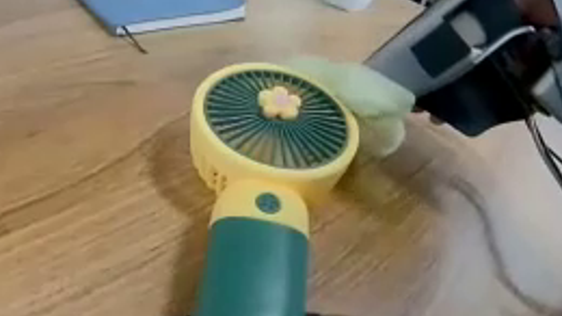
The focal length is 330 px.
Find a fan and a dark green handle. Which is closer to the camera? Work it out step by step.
Fan: at (273, 139), depth ≈ 12.6 cm
Dark green handle: at (249, 312), depth ≈ 9.6 cm
Depths: 9.6 < 12.6
Answer: dark green handle
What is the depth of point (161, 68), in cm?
24.2
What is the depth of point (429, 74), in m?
0.14
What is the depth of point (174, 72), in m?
0.24
